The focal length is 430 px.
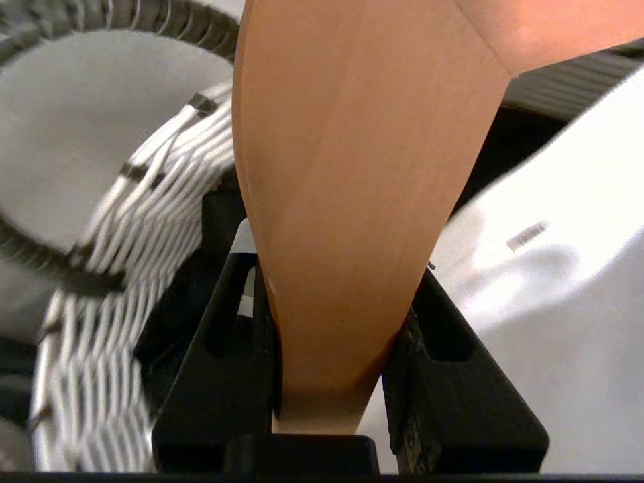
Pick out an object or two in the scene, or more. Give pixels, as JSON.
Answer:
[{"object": "broad wooden hanger", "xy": [357, 167]}]

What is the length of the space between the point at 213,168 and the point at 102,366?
0.12 meters

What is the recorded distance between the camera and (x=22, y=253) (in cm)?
15.3

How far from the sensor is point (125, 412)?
0.22 metres

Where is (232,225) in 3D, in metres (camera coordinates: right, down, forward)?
(-0.040, -0.007, 0.189)

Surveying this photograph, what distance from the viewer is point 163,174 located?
16.0cm

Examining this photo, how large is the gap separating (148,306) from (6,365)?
0.697 feet

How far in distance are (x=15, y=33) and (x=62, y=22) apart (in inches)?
0.42

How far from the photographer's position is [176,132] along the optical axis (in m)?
0.15

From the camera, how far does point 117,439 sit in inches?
8.50

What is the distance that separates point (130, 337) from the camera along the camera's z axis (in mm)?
211

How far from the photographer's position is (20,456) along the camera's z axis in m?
0.26

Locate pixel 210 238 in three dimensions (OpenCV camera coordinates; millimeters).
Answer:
(-52, -2, 199)

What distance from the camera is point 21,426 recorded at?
0.883 ft

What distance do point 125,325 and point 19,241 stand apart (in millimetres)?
69
